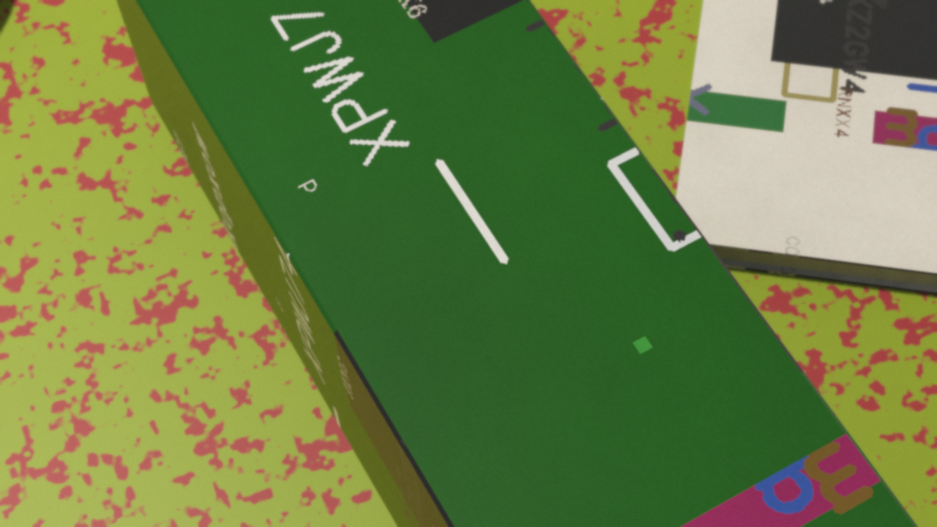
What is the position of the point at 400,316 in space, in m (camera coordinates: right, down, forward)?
(-0.012, 0.010, 0.325)

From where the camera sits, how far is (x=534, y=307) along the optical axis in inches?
12.79

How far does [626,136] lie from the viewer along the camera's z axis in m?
0.342

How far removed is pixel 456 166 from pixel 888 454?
0.378 ft

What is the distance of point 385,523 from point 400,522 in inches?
0.44

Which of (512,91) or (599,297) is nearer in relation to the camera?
(599,297)

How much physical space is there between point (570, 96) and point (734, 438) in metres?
0.077

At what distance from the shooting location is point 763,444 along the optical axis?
1.017 ft

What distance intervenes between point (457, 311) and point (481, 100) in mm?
46

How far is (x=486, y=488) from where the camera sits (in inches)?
12.13

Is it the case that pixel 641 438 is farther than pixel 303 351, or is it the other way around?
pixel 303 351

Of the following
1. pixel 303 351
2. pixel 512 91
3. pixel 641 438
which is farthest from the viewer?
pixel 303 351

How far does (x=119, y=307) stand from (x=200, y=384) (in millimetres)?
28

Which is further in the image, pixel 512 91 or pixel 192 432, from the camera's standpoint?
pixel 192 432

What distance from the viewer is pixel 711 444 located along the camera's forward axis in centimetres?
31.0

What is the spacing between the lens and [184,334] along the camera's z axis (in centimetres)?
40.1

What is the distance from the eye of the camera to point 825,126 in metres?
0.409

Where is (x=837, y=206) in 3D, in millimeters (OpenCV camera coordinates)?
(82, -13, 399)

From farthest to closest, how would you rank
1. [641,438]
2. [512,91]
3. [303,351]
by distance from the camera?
[303,351] → [512,91] → [641,438]

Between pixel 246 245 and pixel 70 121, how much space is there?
2.75 inches

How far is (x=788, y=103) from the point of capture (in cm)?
41.3

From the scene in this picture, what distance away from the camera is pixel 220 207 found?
400 mm

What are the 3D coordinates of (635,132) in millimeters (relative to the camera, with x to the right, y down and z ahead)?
(39, -31, 422)
